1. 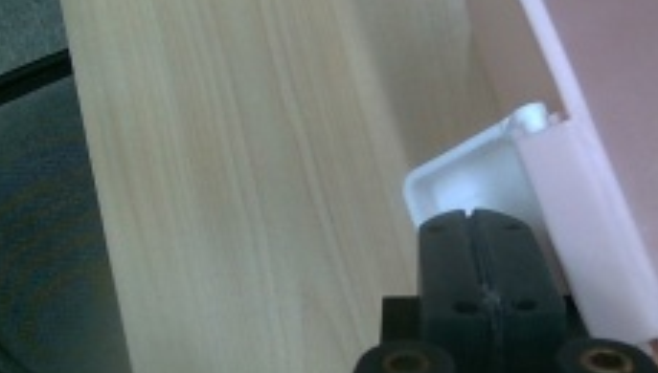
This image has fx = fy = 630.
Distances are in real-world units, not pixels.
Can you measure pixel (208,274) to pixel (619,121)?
15.6 cm
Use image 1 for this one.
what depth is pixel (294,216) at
23.2 cm
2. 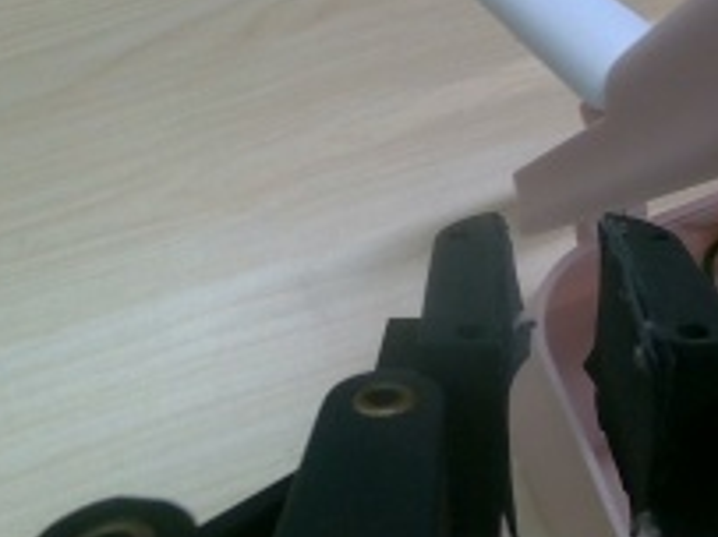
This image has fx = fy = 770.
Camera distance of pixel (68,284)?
33.9 cm
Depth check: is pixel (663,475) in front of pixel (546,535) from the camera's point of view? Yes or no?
yes
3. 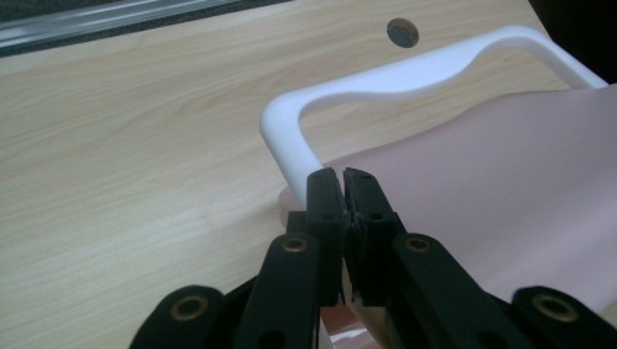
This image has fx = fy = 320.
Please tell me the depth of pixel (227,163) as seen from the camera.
35.3 cm
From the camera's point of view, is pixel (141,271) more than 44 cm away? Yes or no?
no
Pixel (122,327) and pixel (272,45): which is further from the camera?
pixel (272,45)
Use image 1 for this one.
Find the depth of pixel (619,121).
20.0 cm
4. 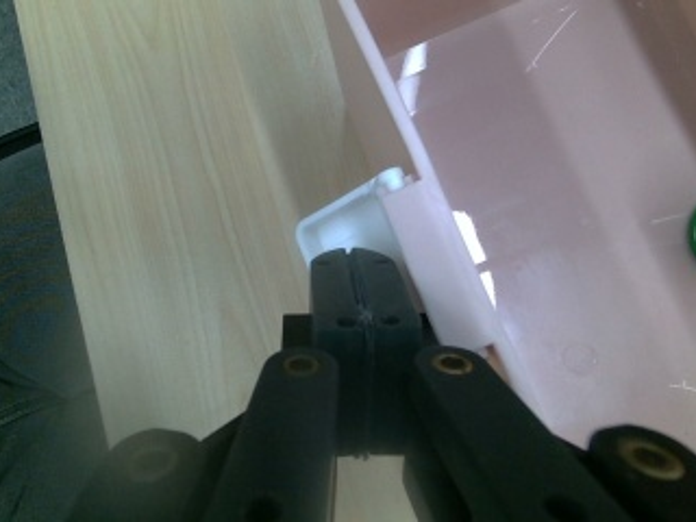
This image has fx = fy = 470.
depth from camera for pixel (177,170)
22.6 cm
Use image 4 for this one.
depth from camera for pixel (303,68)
22.7 cm
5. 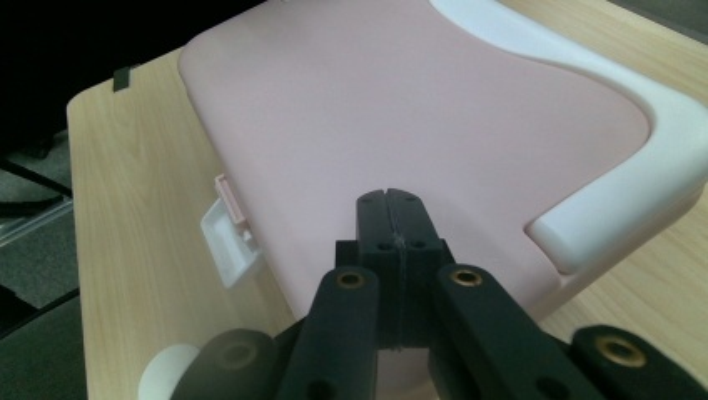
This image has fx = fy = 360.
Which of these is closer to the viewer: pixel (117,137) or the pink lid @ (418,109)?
the pink lid @ (418,109)
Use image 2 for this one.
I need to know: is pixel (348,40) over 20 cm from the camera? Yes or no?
yes
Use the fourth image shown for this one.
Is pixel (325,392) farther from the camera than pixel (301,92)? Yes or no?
no
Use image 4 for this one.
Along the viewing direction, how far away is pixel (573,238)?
20.9 cm
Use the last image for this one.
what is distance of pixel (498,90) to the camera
14.8 cm
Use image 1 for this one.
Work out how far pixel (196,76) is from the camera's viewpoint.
25.3 cm
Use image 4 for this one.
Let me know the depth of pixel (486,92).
21.6 cm
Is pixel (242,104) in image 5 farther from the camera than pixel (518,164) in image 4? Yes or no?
no
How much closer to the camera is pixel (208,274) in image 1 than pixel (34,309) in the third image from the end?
4.8 cm
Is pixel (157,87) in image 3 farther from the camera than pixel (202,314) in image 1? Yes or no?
yes
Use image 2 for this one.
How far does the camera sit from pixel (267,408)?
33.0 cm
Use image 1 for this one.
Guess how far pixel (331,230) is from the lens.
22.7 cm
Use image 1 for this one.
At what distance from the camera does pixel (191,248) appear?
24.1 cm
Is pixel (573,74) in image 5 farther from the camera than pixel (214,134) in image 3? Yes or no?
no
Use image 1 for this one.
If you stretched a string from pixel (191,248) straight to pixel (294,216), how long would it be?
4.2 cm
